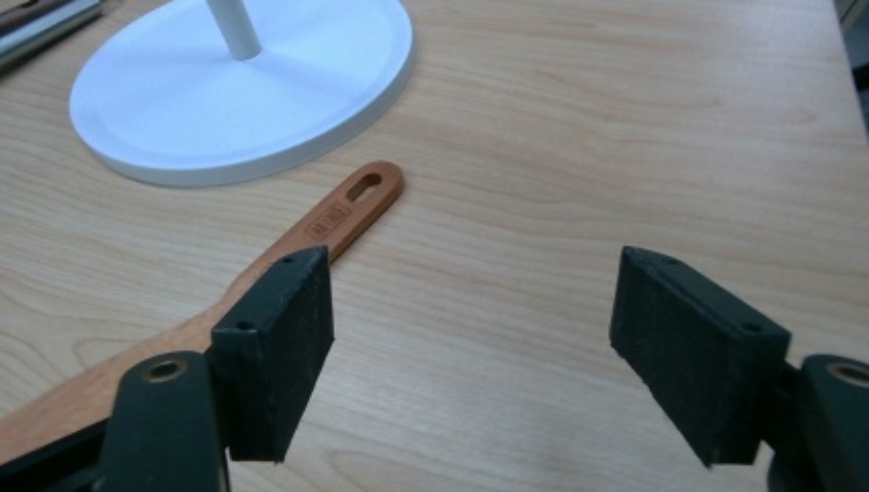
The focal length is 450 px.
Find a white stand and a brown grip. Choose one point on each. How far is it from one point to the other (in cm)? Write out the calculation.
White stand: at (224, 91), depth ≈ 25.4 cm
Brown grip: at (74, 404), depth ≈ 15.5 cm
Offset across the image ≈ 14.5 cm
Depth offset = 25.4 - 15.5 = 9.9 cm
Total distance = √(offset across the image² + depth offset²) = √(14.5² + 9.9²) = 17.6 cm
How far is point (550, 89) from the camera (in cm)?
24.8
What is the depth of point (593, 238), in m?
0.188
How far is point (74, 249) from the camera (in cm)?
20.6
